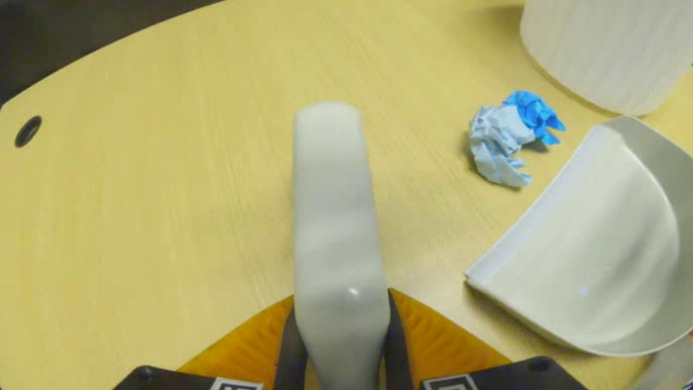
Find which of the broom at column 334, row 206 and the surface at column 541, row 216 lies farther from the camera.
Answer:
The farther one is the surface at column 541, row 216.
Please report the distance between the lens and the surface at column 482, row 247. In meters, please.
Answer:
Approximately 0.204 m.
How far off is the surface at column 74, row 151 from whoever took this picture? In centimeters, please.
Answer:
25.9 cm from the camera.
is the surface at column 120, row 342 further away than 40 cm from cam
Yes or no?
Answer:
No.
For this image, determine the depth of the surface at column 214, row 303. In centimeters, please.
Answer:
It's 19.1 cm away.
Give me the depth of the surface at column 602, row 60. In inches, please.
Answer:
That's 7.7 in.
